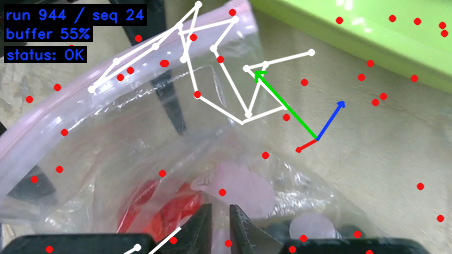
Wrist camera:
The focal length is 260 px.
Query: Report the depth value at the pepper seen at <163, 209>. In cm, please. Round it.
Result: 19
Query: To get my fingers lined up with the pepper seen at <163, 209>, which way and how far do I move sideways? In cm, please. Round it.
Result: 4 to the left
